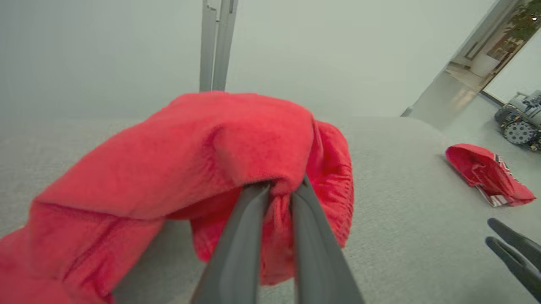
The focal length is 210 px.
What's the 3D distance pixel [225, 56] to pixel [401, 63]?
I'd say 26.9 inches.
Work out whether pixel [462, 238] or pixel [65, 107] is the more distant one.
That's pixel [65, 107].
How far away does pixel [401, 63] sit from the point where this was shot?
About 31.4 inches.
Of pixel [306, 92] and pixel [395, 84], is the latter farther from the camera?
yes
